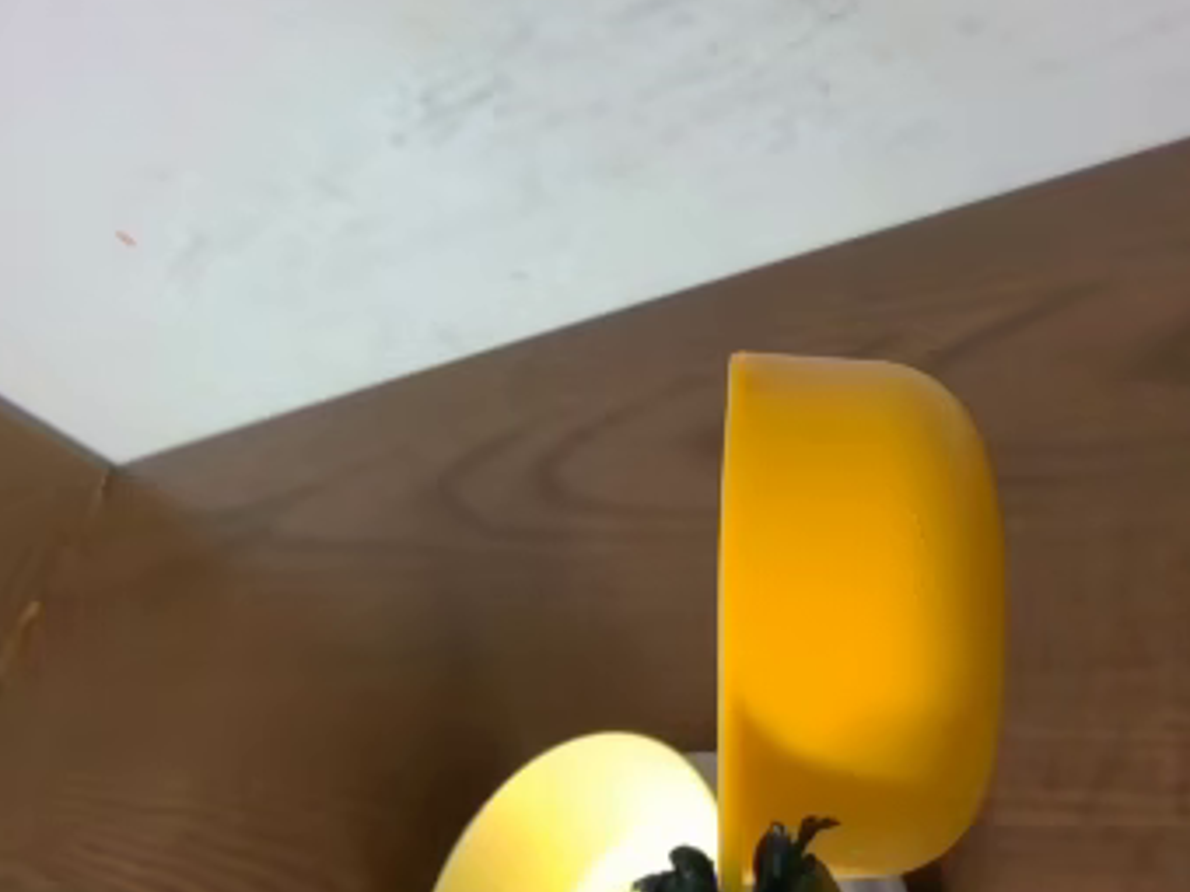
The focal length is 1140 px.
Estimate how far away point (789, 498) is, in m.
0.11
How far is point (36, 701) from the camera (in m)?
0.88
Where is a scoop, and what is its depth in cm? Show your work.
Location: (862, 554)
Edge pixels: (856, 875), (866, 361)
Size in pixels = √((866 − 856)² + (875 − 361)²) = 514 px
Physical size ≈ 5.5 cm
Distance from the camera = focal length × physical size ÷ size in pixels = 1140 × 5.5 ÷ 514 = 12.2 cm
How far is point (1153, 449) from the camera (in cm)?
37.8
